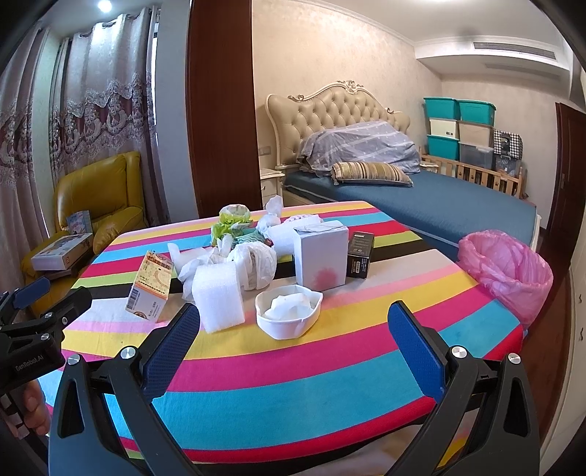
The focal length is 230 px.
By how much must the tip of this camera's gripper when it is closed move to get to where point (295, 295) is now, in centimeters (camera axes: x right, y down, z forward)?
(0.0, 2.4, 12.3)

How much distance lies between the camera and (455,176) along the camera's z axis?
8.664ft

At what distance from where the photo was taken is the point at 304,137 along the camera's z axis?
2.017 m

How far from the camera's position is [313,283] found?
305 millimetres

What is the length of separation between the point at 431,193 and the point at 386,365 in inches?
55.18

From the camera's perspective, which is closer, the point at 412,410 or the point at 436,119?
the point at 412,410

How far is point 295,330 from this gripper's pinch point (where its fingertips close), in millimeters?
121

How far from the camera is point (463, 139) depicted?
232.0 centimetres

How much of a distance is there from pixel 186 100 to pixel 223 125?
18.4 centimetres

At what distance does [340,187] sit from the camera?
4.773ft

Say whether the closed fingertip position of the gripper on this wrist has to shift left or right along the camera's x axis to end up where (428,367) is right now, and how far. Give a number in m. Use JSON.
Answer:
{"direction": "right", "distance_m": 0.050}

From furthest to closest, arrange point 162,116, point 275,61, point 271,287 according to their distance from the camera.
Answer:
1. point 275,61
2. point 162,116
3. point 271,287

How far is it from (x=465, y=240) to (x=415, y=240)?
0.114m

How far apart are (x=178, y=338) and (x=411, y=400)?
0.204m

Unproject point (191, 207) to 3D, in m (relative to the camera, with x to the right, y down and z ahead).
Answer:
(-0.781, -0.265, 1.582)

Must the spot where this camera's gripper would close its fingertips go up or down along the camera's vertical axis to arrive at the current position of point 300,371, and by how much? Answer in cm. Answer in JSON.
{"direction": "down", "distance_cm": 9.3}

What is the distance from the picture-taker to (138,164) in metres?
1.325

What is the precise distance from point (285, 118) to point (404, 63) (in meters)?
2.424

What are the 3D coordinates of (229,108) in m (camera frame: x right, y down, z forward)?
(-0.253, -0.519, 0.736)

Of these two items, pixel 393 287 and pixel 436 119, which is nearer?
pixel 393 287

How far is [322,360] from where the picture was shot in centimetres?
21.1

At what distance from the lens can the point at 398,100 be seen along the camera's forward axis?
249.8 centimetres

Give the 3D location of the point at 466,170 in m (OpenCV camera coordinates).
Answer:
(2.461, -1.040, 2.425)

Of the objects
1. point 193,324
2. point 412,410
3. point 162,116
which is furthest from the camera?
point 162,116

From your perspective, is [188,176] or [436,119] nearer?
[188,176]

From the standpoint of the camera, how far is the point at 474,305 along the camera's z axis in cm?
24.4

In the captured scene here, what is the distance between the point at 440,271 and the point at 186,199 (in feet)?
5.448
